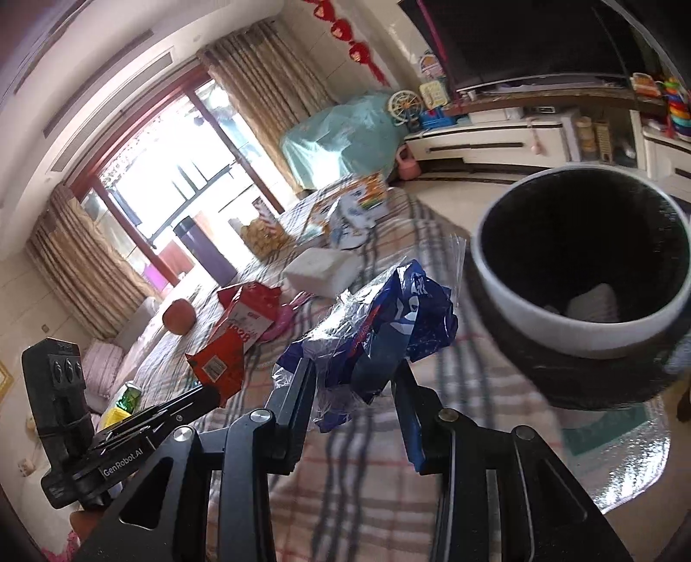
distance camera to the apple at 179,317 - 0.537 meters
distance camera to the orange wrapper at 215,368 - 0.189 meters
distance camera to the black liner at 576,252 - 0.211 meters
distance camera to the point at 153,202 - 2.909 meters
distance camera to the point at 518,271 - 0.222 meters
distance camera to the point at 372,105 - 1.594 meters
